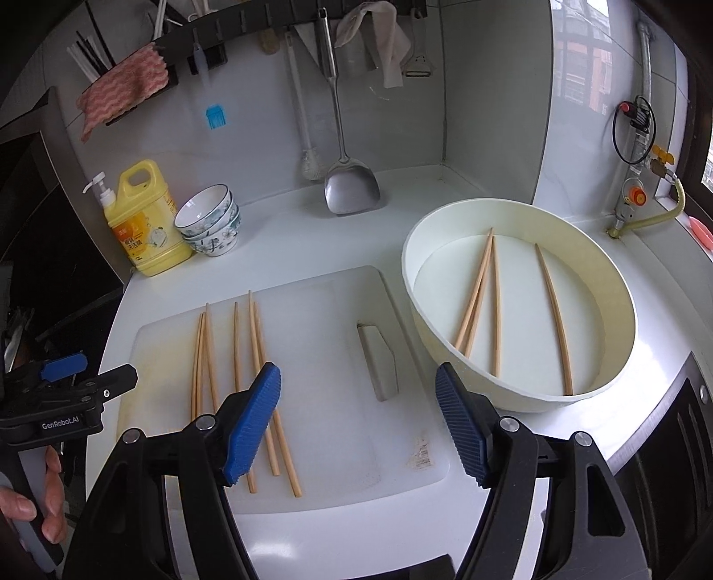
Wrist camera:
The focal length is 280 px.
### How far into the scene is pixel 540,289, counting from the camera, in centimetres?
29.0

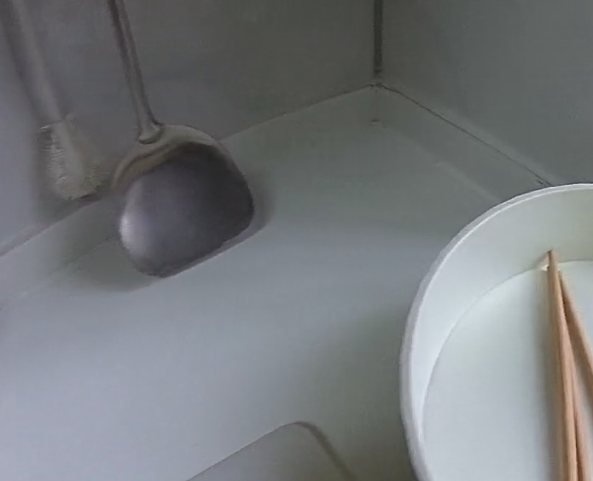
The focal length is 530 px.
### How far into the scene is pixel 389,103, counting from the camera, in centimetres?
47.4

